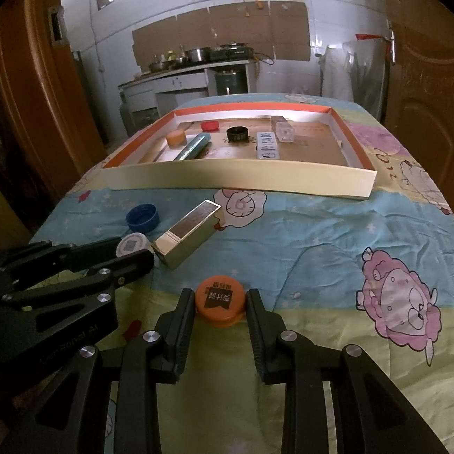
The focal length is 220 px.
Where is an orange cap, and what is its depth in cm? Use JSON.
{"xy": [219, 297], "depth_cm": 11.6}
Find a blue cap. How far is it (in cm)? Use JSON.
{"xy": [143, 218], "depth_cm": 18.8}
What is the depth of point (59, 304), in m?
0.075
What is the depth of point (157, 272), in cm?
15.1
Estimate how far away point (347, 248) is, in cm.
13.9
